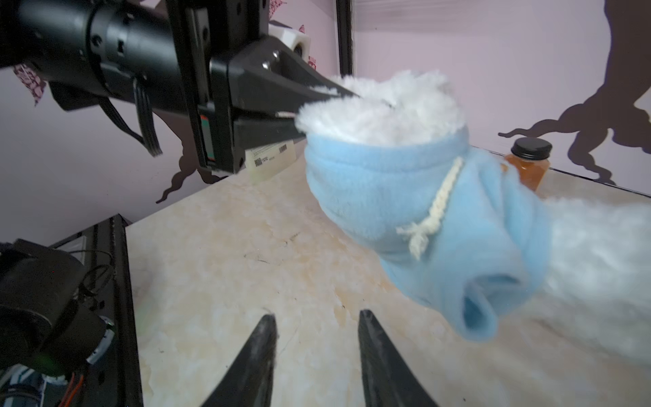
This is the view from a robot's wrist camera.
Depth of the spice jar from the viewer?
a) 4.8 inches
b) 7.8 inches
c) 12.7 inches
c
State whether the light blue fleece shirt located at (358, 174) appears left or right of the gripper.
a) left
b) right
b
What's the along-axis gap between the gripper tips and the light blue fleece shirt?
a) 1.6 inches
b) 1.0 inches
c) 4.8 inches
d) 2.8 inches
a
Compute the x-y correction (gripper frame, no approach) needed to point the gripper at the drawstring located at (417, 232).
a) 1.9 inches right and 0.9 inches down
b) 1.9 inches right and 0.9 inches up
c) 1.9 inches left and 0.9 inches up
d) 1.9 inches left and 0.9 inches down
b
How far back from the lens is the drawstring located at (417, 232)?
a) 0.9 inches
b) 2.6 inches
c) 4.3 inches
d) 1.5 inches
c
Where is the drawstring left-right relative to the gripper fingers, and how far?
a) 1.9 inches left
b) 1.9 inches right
b
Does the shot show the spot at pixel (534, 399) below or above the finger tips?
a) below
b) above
a
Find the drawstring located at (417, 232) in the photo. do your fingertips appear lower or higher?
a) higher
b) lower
b
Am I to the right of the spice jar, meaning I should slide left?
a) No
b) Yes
a
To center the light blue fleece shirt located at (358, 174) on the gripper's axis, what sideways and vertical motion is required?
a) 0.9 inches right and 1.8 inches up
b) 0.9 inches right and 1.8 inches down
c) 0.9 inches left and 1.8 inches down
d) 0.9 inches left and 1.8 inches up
a
